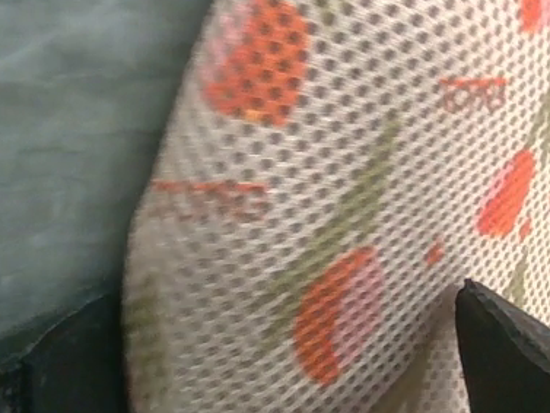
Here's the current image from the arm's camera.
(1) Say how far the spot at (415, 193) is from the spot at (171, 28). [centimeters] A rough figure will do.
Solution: 7
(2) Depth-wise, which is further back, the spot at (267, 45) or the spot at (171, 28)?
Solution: spot at (171, 28)
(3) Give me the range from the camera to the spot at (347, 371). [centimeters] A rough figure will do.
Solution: 13
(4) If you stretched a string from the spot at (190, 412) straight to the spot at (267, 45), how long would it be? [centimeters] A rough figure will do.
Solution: 7
